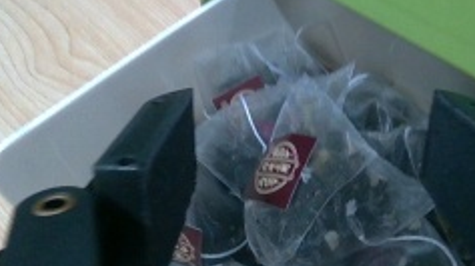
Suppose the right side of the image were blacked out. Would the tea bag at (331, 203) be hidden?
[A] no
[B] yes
B
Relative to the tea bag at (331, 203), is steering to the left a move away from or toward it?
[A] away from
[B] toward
A
